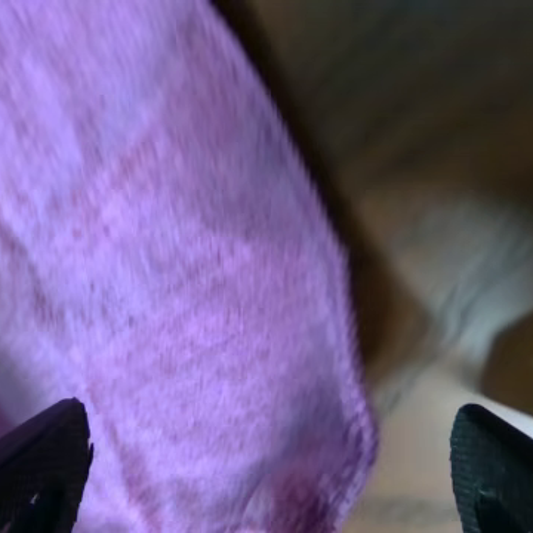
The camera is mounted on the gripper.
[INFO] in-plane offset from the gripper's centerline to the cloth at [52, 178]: 7 cm left, 3 cm up.
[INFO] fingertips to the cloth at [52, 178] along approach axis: 9 cm.
